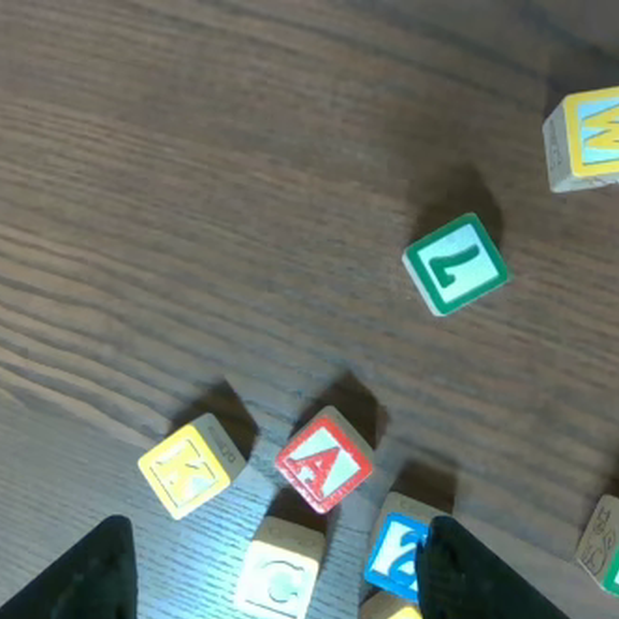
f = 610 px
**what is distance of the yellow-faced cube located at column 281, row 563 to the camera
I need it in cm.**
Roughly 24.4 centimetres

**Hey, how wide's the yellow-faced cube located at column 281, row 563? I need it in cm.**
Roughly 2.8 centimetres

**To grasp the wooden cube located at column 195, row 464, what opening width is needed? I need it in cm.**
Roughly 3.8 centimetres

